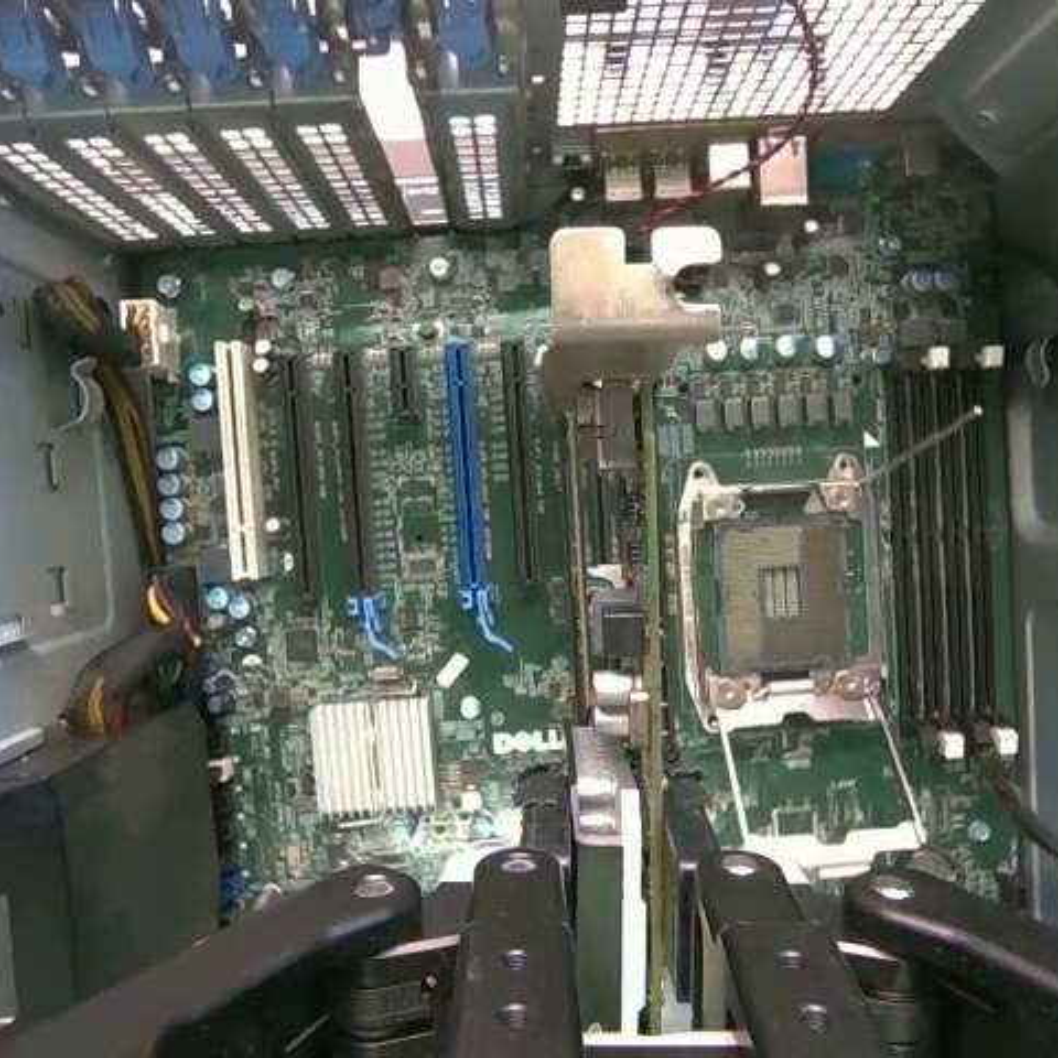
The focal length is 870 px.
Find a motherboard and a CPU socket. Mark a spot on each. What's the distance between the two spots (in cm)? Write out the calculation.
Motherboard: at (417, 545), depth ≈ 32.6 cm
CPU socket: at (779, 560), depth ≈ 32.9 cm
Difference across the image ≈ 13.6 cm
Depth difference = 32.9 - 32.6 = 0.3 cm
Distance = √(difference across the image² + depth difference²) = √(13.6² + 0.3²) = 13.6 cm
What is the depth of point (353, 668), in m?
0.326
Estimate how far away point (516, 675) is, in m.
0.328
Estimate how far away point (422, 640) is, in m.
0.327
